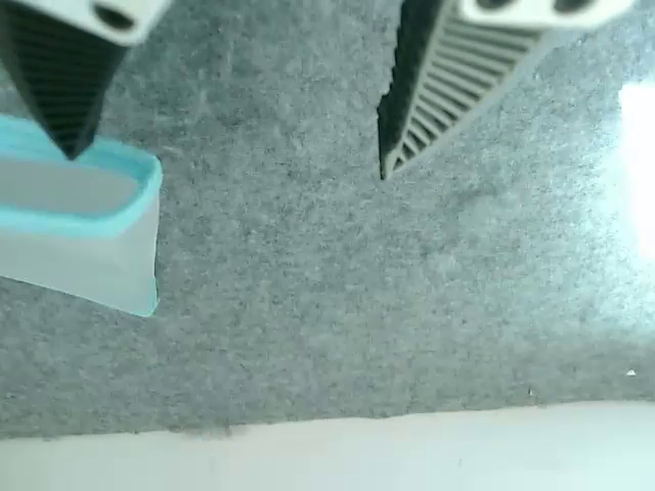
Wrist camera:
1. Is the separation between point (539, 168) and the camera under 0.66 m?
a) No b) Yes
b
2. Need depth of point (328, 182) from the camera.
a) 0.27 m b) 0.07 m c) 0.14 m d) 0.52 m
a
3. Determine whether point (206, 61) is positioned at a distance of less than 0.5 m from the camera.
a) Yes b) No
a
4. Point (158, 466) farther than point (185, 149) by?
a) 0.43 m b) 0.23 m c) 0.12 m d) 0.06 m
c
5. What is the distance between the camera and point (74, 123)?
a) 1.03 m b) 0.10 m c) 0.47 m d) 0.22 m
b
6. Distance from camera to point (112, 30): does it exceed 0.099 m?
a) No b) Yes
a
